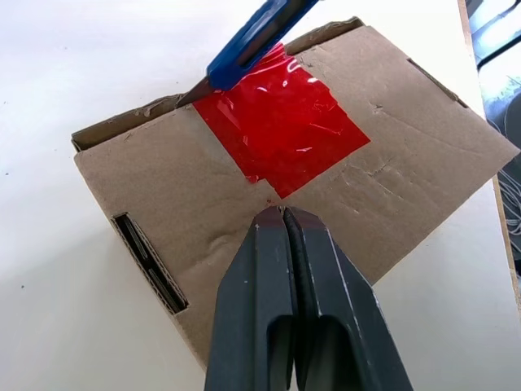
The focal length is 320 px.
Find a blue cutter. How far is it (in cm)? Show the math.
Position in the image: (273, 19)
Endpoints: (233, 38), (256, 62)
Size in the image = sqrt((256 - 233)^2 + (62 - 38)^2) = 33 px
Actual size: about 1.1 cm
Distance from the camera = focal length * actual size / size in the image = 320 * 1.1 / 33 = 10.7 cm
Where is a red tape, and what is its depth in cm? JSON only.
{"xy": [279, 122], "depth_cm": 12.2}
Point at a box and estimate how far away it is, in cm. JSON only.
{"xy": [174, 195], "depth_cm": 10.2}
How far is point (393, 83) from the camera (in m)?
0.140
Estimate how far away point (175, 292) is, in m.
0.090
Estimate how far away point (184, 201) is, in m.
0.102
